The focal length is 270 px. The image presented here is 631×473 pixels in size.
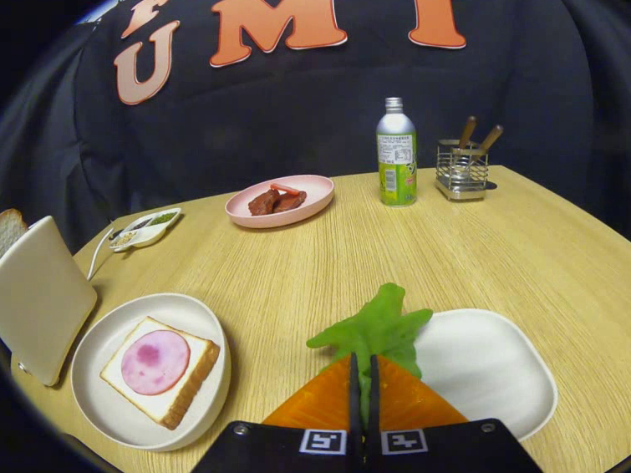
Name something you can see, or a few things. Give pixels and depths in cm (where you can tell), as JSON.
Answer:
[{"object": "wooden table", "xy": [534, 269], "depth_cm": 22.0}, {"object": "white tray", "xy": [492, 378], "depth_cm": 12.7}, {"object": "round white plate", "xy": [108, 411]}, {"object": "wire utensil holder", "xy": [461, 170]}, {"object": "cream toaster", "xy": [39, 298]}, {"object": "small divided dish", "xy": [145, 228], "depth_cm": 52.1}]

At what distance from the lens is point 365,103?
0.615m

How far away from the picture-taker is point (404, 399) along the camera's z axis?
86 mm

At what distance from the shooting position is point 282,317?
0.246 m

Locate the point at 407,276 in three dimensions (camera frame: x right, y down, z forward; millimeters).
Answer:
(93, 47, 266)

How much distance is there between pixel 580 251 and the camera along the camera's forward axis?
0.718 feet

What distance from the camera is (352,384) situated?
0.339 feet

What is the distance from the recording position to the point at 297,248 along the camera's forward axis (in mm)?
375

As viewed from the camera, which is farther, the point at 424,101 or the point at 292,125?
the point at 292,125

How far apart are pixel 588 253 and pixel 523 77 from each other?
1.976 feet

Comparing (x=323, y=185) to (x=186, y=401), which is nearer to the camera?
(x=186, y=401)

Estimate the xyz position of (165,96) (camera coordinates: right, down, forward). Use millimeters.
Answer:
(-499, -496, 651)

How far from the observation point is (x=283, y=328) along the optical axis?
0.233 m

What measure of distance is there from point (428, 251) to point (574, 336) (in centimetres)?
20.1

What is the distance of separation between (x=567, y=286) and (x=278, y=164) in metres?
0.726

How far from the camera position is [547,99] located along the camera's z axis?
422 mm

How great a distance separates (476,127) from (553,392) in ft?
2.430

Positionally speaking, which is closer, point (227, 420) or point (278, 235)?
point (227, 420)
